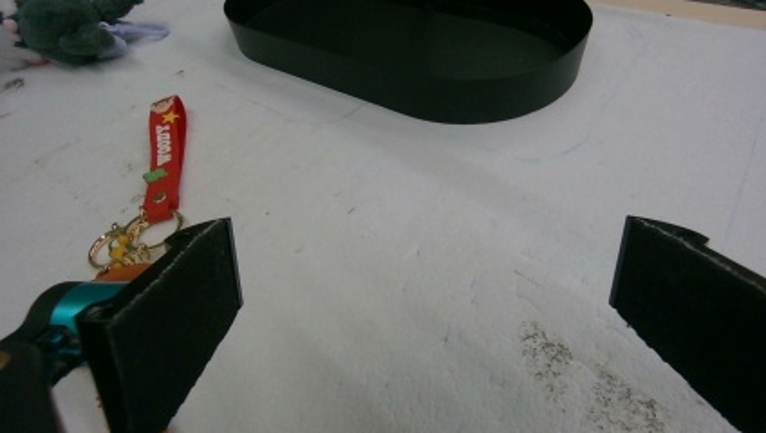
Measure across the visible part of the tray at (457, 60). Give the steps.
True span: about 22.8 cm
Edges: (259, 62), (579, 62)
Apparent span = 579 - 259 = 320 px
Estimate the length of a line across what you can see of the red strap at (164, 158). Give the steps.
True span: about 1.8 cm
Edges: (152, 157), (181, 160)
Apparent span = sqrt((181 - 152)^2 + (160 - 157)^2) = 29 px
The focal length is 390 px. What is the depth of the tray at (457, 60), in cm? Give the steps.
Distance from the camera = focal length * true span / apparent span = 390 * 22.8 / 320 = 27.8 cm
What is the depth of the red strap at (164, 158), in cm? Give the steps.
Distance from the camera = focal length * true span / apparent span = 390 * 1.8 / 29 = 24.2 cm
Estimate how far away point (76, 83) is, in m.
0.328
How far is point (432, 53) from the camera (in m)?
0.293
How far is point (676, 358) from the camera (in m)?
0.076
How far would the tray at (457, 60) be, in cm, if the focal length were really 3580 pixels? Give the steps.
Distance from the camera = focal length * true span / apparent span = 3580 * 22.8 / 320 = 255.1 cm
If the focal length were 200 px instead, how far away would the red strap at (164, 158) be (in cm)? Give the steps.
Distance from the camera = focal length * true span / apparent span = 200 * 1.8 / 29 = 12.4 cm
